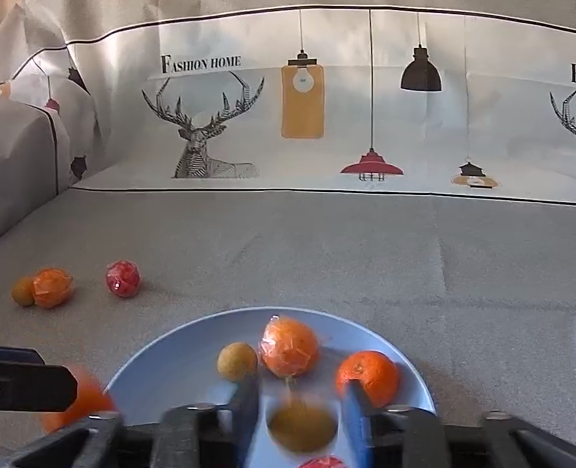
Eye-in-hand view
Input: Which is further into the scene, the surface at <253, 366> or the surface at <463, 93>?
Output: the surface at <463, 93>
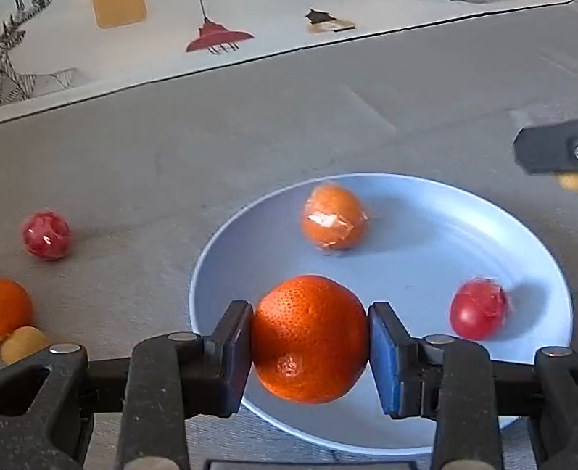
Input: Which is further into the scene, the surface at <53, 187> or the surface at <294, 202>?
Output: the surface at <53, 187>
